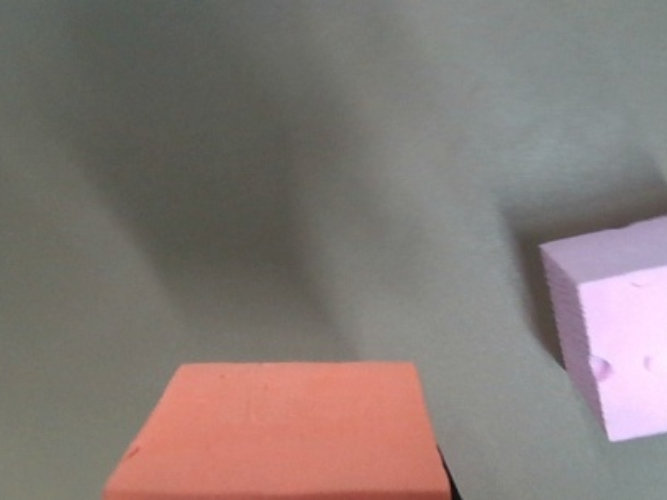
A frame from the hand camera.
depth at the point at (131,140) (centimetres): 27.3
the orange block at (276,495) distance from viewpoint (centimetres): 11.1
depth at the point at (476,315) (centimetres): 27.5
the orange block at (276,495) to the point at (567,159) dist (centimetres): 19.5
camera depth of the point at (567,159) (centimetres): 25.5
